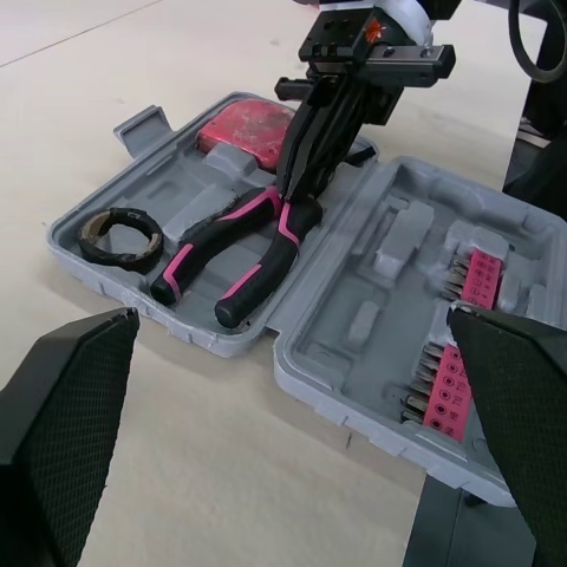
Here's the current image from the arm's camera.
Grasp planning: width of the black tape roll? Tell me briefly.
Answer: To fit around the black tape roll, the fingers should spread 4.4 centimetres.
